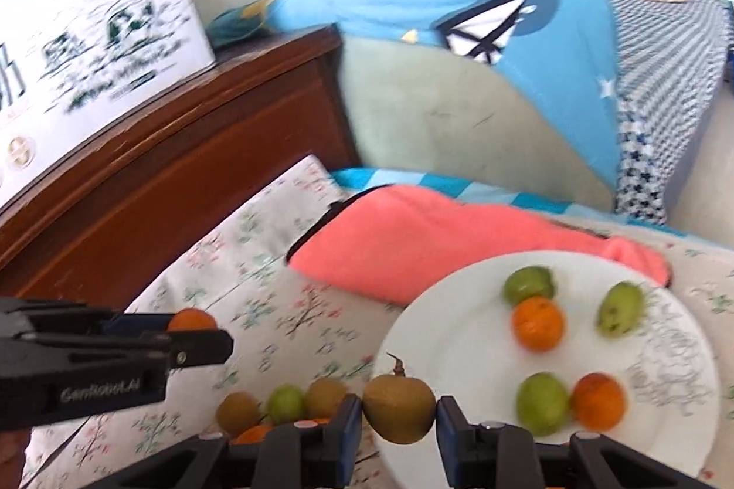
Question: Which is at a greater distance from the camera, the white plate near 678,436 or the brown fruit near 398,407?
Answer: The white plate is farther.

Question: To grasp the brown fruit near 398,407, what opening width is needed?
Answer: Somewhere near 2.5 centimetres.

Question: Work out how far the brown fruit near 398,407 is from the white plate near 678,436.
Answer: Roughly 16.3 centimetres.

